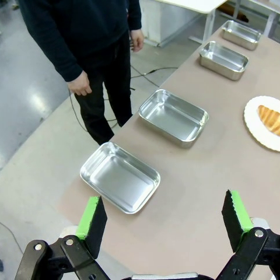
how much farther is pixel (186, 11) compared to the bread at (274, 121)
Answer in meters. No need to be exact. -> Looks like 1.6 m.
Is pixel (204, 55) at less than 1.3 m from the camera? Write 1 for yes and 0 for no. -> 1
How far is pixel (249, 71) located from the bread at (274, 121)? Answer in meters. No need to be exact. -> 0.3 m or so.
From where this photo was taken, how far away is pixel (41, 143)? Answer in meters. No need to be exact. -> Maybe 1.7 m.
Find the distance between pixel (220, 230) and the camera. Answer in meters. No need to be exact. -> Roughly 0.5 m.
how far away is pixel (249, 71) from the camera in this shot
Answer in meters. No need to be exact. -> The camera is 0.8 m from pixel (249, 71).
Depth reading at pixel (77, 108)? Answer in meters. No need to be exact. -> Depth: 1.9 m.
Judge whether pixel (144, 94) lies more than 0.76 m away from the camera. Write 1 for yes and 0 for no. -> 1
